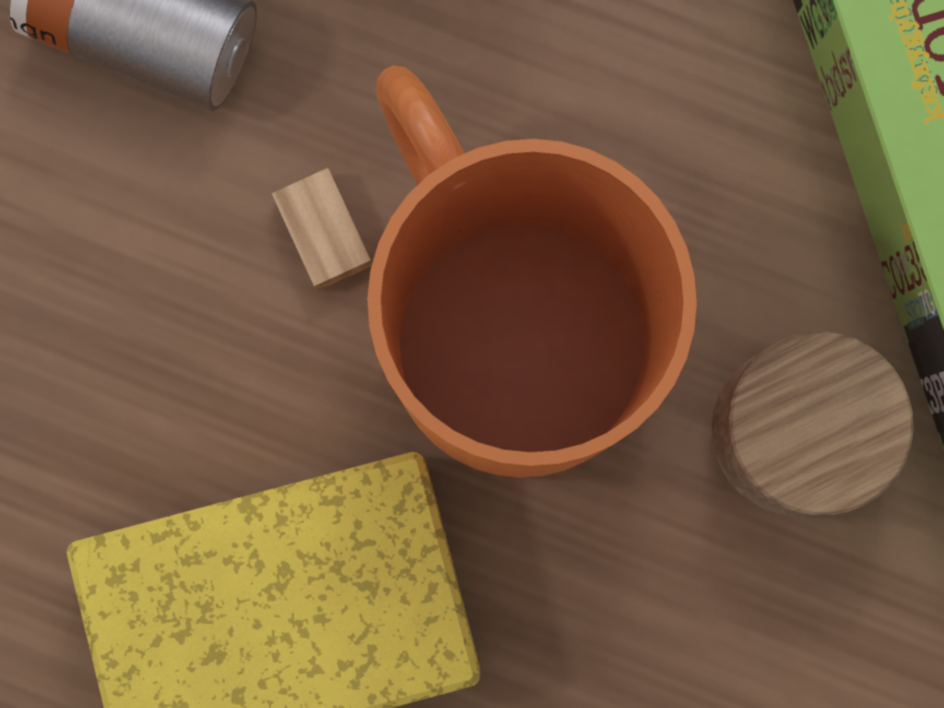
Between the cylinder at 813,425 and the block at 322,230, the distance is 147 mm.
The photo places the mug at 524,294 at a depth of 511 mm.
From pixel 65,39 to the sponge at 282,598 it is 167 mm.
